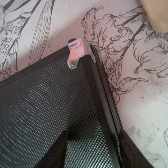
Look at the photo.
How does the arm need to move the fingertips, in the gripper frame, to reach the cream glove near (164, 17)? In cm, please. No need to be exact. Right: 8 centimetres, up: 10 centimetres, forward: 6 centimetres.
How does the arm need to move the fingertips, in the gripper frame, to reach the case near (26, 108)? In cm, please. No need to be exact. Left: 8 centimetres, up: 1 centimetre, forward: 2 centimetres.
